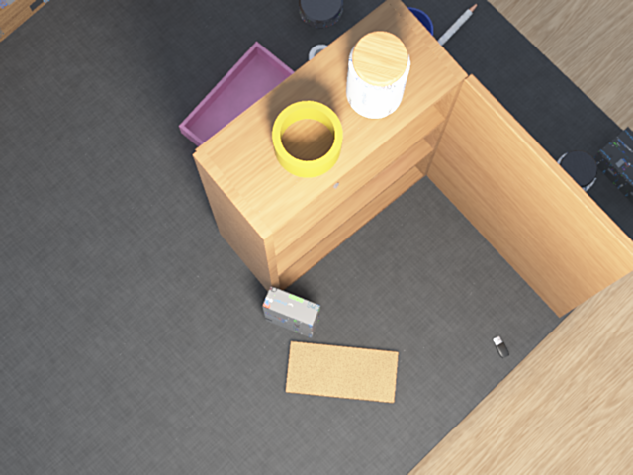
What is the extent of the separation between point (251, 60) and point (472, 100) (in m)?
0.64

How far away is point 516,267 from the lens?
2088mm

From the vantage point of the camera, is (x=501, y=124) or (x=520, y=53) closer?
(x=501, y=124)

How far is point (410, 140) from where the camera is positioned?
5.873ft

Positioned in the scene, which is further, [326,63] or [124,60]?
[124,60]

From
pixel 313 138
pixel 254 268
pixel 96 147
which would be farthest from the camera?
pixel 96 147

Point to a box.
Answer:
[291,312]

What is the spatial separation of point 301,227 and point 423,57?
1.055ft

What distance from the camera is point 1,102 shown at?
216.9 centimetres

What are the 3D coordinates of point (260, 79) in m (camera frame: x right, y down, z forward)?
(-0.106, -0.299, 2.179)

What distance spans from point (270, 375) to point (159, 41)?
0.67 m

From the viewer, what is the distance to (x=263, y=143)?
161.0 centimetres

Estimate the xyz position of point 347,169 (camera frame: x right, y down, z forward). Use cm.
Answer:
(4.3, -9.4, 160.3)

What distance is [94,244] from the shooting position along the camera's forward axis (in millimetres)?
2113

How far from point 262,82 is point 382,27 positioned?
56.6 cm

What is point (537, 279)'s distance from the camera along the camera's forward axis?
203.4cm

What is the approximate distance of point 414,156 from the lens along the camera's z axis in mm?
1961

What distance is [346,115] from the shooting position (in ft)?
5.31
